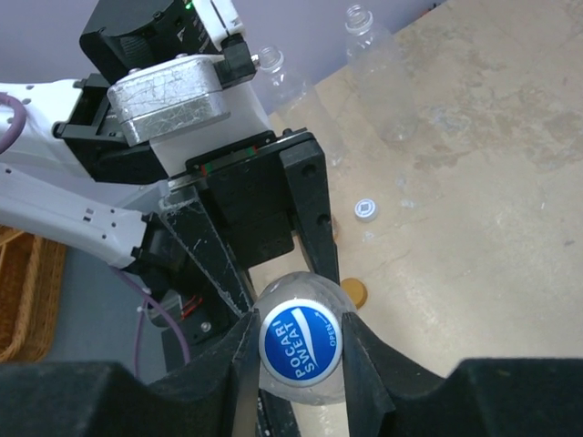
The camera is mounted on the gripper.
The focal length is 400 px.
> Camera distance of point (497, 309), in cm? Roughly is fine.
42 centimeters
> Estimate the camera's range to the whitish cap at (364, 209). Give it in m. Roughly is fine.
0.55 meters
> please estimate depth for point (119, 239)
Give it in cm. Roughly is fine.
48 centimeters
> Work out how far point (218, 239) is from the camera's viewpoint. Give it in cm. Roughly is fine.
21 centimeters
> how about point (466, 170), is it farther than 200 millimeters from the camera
yes
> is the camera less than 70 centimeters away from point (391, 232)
yes
